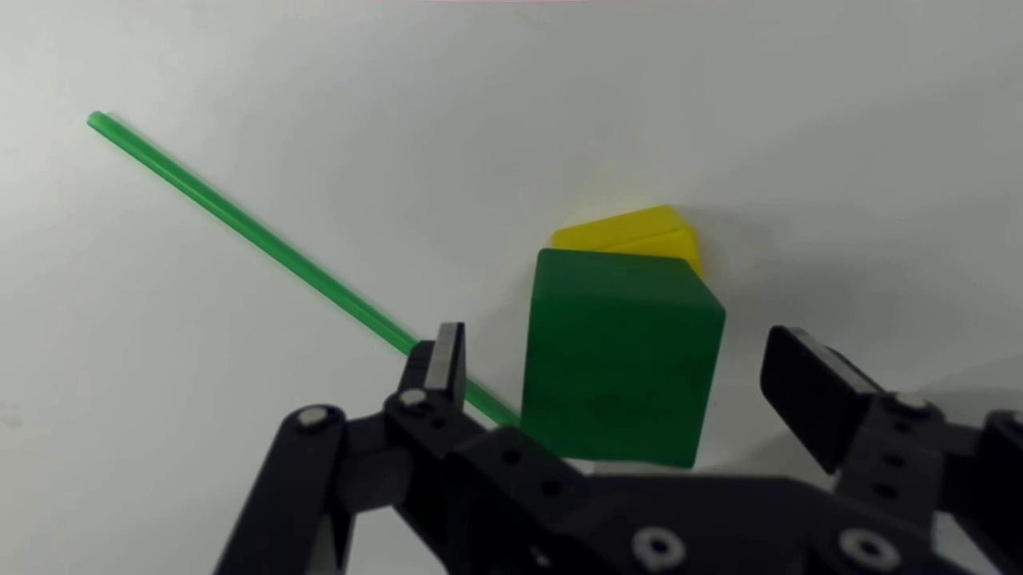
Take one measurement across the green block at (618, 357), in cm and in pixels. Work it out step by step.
True size ~ 5.0 cm
Edges: (526, 349), (714, 366)
Apparent size = sqrt((714 - 526)**2 + (366 - 349)**2) = 189 px
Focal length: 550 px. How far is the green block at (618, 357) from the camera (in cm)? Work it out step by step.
Depth = focal length * true size / apparent size = 550 * 5.0 / 189 = 14.6 cm
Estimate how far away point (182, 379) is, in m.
0.279
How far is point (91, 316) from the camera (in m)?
0.273
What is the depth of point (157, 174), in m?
0.245
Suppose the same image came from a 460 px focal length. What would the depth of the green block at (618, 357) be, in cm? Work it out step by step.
Depth = focal length * true size / apparent size = 460 * 5.0 / 189 = 12.2 cm
